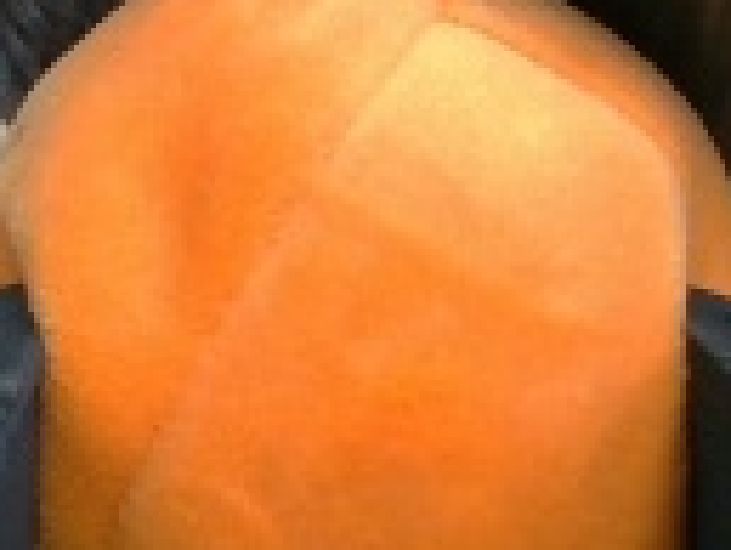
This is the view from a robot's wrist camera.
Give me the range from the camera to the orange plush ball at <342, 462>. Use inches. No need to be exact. The orange plush ball at <342, 462> is at a depth of 3 inches.
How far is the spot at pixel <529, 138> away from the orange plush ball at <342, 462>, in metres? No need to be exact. The orange plush ball at <342, 462> lies at a distance from the spot at pixel <529, 138> of about 0.03 metres.
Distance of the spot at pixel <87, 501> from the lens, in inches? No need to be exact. The distance between the lens and the spot at pixel <87, 501> is 3 inches.
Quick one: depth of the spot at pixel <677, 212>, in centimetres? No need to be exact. Along the camera's viewing axis, the spot at pixel <677, 212> is 9 centimetres out.
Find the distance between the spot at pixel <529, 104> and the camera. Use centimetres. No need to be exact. Seen from the camera, the spot at pixel <529, 104> lies at a depth of 9 centimetres.
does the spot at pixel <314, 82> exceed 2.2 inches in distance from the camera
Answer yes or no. yes
